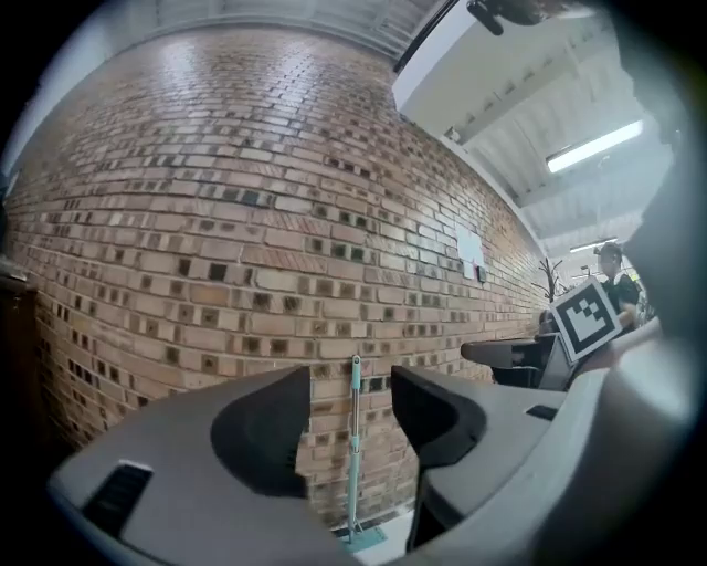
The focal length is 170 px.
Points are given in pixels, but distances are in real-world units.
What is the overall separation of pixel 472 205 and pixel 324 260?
3.724 feet

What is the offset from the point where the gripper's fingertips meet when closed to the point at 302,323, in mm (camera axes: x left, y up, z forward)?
(151, -59, 332)

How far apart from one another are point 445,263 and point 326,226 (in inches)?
22.22

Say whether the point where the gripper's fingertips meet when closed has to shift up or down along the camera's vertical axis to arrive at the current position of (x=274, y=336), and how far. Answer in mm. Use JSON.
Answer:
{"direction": "down", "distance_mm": 90}

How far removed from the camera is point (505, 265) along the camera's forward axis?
105.9cm

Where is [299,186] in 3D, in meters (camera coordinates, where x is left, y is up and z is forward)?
(0.181, 0.325, 0.501)

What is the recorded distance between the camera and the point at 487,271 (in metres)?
0.898

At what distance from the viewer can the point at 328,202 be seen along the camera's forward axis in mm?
532

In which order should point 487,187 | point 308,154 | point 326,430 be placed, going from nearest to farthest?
1. point 326,430
2. point 308,154
3. point 487,187

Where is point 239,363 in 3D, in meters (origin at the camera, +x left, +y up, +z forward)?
(0.298, -0.209, 0.359)

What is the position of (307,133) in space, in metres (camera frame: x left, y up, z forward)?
(0.192, 0.624, 0.544)

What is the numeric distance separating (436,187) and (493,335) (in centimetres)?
96.0

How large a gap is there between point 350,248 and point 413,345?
41.9cm

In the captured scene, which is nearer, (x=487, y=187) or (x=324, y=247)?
(x=324, y=247)

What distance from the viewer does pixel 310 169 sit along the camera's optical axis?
0.525 m

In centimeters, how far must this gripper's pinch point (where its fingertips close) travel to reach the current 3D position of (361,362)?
42.8

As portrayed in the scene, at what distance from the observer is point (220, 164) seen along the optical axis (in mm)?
400

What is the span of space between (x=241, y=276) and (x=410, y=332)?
0.574 m

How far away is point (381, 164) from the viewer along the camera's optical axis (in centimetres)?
66.6

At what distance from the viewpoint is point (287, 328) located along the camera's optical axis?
42.4cm

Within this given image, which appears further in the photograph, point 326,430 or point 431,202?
point 431,202

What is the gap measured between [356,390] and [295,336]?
24.5cm

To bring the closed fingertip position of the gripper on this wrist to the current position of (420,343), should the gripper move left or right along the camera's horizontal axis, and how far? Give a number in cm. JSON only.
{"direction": "right", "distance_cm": 24.6}

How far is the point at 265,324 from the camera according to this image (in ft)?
1.323

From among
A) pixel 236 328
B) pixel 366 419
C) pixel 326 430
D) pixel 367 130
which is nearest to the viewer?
pixel 236 328

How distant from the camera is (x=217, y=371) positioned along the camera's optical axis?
0.330 m

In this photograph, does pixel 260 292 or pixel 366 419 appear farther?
pixel 366 419
